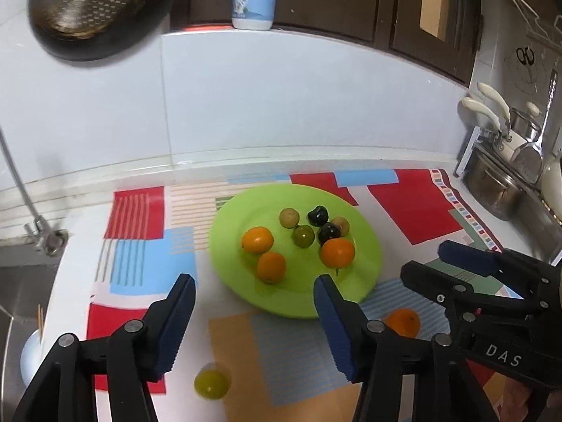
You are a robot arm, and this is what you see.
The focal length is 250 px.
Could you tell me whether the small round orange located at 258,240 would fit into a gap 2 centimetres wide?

no

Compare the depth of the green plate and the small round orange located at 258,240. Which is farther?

the green plate

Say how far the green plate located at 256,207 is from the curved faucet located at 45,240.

approx. 33.3 centimetres

